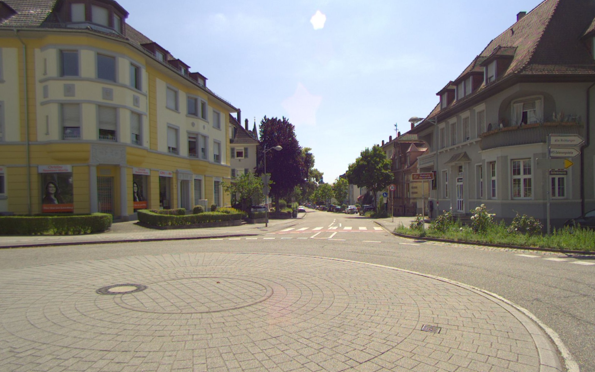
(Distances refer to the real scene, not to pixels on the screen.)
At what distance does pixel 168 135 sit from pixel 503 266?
26.1 meters

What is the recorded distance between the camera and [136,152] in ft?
78.4

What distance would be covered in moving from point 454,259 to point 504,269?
1.53 metres

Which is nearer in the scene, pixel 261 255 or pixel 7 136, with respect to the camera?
pixel 261 255

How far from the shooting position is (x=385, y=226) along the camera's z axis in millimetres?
22837

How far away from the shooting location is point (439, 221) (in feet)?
52.7

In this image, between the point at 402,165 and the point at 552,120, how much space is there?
2563cm

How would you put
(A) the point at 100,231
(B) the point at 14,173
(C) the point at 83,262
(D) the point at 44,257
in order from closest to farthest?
1. (C) the point at 83,262
2. (D) the point at 44,257
3. (A) the point at 100,231
4. (B) the point at 14,173

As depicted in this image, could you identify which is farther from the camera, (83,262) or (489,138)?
(489,138)

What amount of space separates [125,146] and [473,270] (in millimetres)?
21293

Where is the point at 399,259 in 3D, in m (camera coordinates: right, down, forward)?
(2.82, 1.94, 9.83)

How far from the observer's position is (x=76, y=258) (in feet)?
29.8

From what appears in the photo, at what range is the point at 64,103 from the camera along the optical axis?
70.3 feet

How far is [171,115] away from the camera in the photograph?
1147 inches

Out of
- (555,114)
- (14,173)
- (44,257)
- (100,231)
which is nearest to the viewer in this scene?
(44,257)

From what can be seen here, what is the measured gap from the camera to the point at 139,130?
955 inches

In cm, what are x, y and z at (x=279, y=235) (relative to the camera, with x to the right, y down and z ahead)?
(-83, 215, 1632)

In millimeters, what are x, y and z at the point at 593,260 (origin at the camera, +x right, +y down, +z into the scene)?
(8102, 1953, 9606)

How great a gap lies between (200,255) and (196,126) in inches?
947

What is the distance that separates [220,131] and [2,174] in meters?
18.4

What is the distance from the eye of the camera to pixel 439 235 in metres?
14.7

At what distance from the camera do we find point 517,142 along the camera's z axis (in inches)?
770

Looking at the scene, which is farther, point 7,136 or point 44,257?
point 7,136
